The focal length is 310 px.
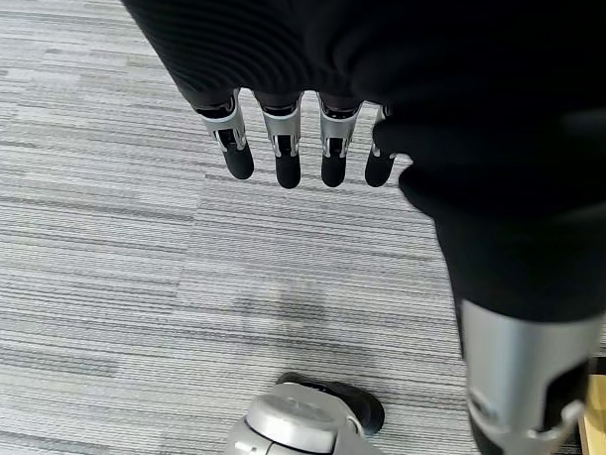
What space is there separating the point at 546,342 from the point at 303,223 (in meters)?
0.581

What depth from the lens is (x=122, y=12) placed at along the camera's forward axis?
876 mm

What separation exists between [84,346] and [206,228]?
0.295 m

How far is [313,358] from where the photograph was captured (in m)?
0.540

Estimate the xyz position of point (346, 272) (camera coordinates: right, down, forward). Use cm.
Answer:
(8.6, 8.8, 60.4)

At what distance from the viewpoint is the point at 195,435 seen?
490mm

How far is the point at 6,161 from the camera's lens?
68.1 centimetres

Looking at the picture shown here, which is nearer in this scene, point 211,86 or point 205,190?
point 211,86

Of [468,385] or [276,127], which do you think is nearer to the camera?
[468,385]

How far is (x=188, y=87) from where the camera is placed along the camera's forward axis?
0.320 ft

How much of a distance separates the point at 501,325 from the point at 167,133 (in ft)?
2.553

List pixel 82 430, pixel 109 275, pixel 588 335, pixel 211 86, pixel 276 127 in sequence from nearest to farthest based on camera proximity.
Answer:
1. pixel 588 335
2. pixel 211 86
3. pixel 276 127
4. pixel 82 430
5. pixel 109 275

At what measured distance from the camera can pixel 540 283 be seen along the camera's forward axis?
0.199 feet

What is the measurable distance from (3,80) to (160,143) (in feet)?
1.464

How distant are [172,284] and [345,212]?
14.68 inches

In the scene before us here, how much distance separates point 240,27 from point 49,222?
29.38 inches

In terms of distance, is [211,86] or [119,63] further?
[119,63]

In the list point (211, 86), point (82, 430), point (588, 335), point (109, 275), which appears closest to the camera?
point (588, 335)

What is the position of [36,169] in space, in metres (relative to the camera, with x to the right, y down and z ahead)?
(-0.570, -0.124, 0.676)

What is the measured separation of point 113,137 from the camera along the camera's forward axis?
2.341ft

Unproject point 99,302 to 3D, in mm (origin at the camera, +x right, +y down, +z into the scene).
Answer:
(-374, 140, 570)

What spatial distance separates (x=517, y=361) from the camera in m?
0.068

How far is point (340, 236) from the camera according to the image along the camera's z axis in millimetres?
634
